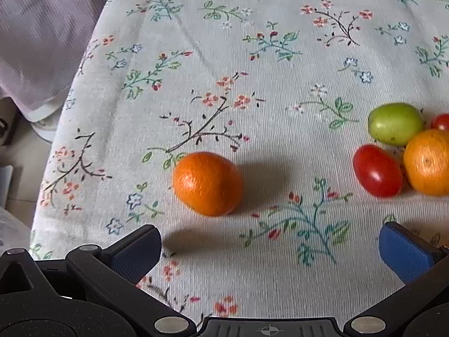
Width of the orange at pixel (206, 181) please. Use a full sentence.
Edge to edge, the orange at pixel (206, 181) spans 3.4 centimetres.

